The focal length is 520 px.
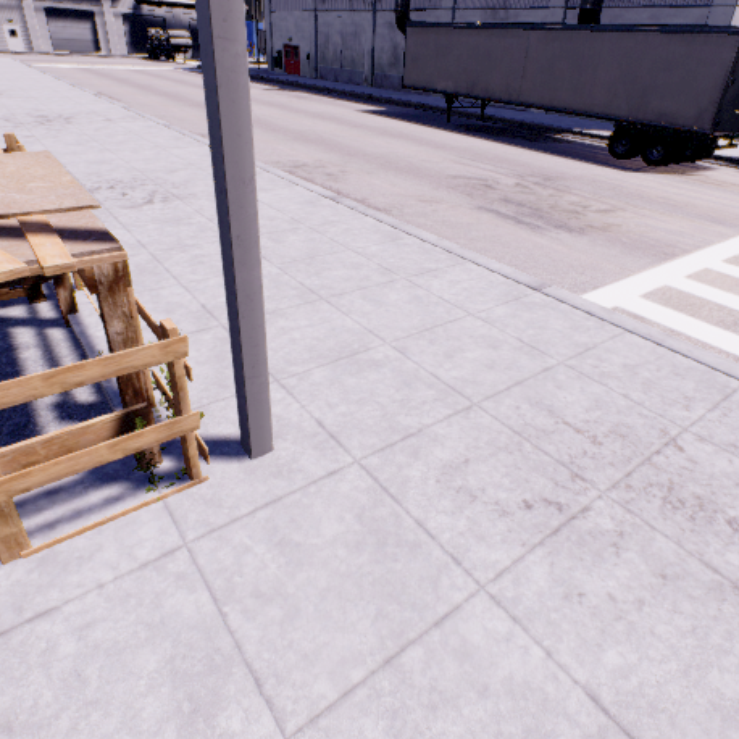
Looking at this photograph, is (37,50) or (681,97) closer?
(681,97)

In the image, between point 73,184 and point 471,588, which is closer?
point 471,588

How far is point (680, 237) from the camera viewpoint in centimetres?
974

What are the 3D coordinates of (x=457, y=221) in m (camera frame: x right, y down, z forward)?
(1.75, -2.94, 9.97)

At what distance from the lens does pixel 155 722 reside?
244 cm

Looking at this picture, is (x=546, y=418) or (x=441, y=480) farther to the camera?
(x=546, y=418)

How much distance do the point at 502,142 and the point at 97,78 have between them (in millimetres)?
29805

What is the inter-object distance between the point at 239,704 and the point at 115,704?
21.9 inches

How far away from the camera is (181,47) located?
55124mm

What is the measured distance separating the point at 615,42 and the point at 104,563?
65.7 feet

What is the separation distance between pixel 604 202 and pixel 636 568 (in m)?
10.9

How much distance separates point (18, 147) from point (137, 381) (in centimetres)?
599

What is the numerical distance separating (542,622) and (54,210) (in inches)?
149

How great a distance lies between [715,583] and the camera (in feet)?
10.1

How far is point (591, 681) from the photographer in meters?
2.62

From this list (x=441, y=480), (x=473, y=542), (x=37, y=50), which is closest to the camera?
(x=473, y=542)

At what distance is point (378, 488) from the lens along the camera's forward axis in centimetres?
365

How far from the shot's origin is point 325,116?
22864 millimetres

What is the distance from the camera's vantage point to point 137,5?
198 ft

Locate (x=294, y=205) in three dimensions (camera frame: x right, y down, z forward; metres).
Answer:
(-1.38, -3.06, 9.47)

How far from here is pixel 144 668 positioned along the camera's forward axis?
263 centimetres

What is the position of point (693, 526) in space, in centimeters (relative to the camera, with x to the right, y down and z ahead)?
(216, 104, 344)

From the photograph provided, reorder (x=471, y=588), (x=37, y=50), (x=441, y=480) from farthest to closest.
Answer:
(x=37, y=50) > (x=441, y=480) > (x=471, y=588)
